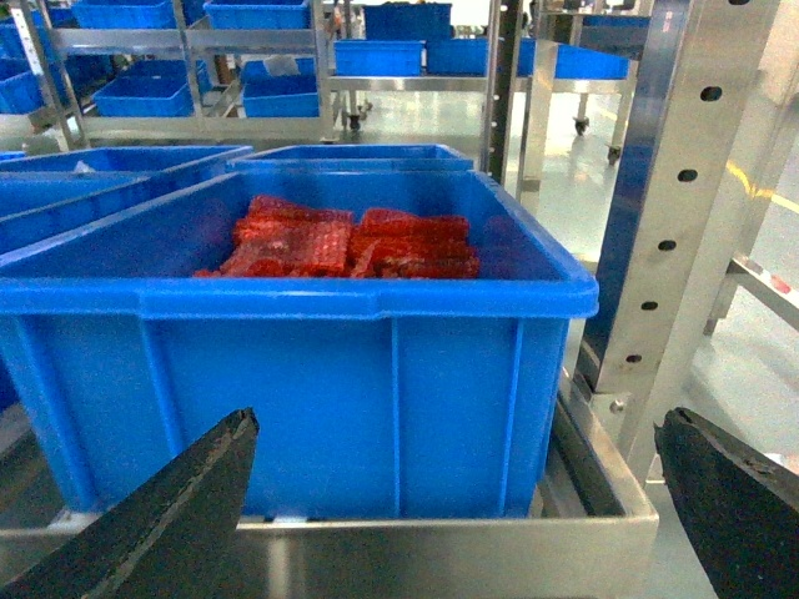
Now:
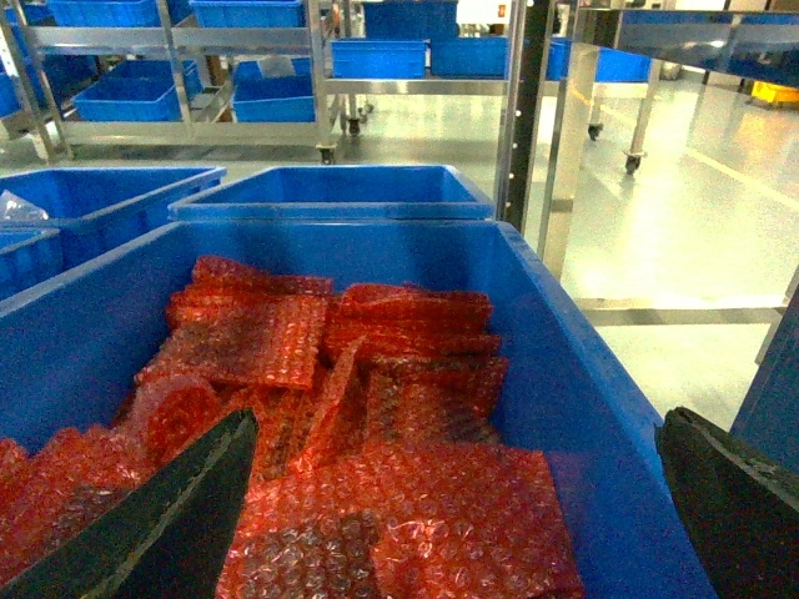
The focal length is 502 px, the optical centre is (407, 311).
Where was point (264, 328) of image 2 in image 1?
[306, 238]
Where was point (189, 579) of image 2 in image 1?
on the gripper
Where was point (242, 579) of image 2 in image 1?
hidden
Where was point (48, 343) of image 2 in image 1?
[175, 230]
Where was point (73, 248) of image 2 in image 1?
[156, 192]
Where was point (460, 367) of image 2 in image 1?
[446, 265]
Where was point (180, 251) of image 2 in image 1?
[238, 192]
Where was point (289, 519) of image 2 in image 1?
hidden
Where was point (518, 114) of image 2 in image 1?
[496, 96]
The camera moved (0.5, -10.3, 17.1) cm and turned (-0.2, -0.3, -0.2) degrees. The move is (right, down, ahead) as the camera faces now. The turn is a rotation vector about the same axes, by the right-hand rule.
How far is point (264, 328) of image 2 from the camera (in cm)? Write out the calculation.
Same point in image 1: (306, 238)
Lens distortion: small
Corrected for the turn = (306, 238) rotated by (0.2, 0.3, 0.2) degrees = (309, 236)
Parallax in y = 236 − 328 = -92 px
Pixels from centre = 236 − 311 = -75 px
Depth = (focal length × move down − pixels from centre × move ahead) / parallax = (502 × (-10.3) − (-75) × 17.1) / (-92) = (-5170.6 − (-1282.5)) / (-92) = -3888.1 / (-92) = 42.3 cm
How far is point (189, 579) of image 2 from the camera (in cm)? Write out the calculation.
Same point in image 1: it moves with the camera, so can't triangulate
Depth by eye ≈ 7.5 cm
